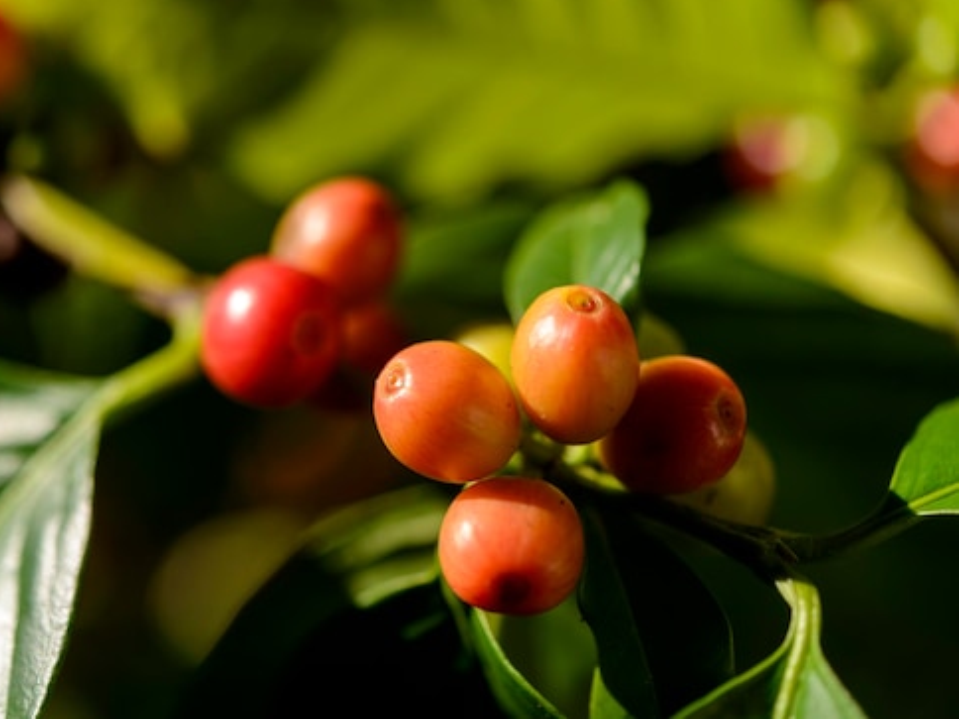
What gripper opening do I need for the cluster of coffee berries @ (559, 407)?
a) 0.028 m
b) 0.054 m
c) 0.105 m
a)

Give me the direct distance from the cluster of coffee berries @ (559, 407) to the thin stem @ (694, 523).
0.019 m

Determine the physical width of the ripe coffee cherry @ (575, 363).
0.011 m

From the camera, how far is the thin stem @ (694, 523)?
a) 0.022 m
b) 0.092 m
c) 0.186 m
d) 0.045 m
c)

